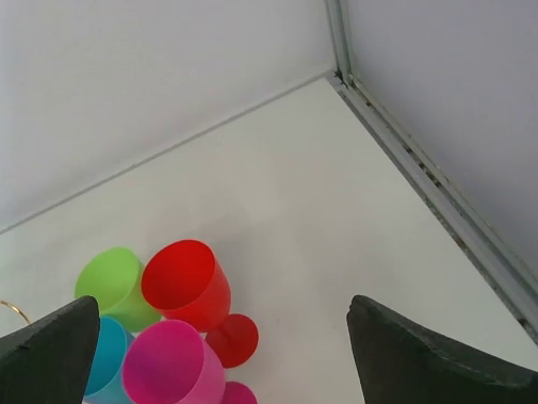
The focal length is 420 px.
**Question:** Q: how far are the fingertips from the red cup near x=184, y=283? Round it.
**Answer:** ~12 inches

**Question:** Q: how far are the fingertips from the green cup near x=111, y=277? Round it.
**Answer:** ~14 inches

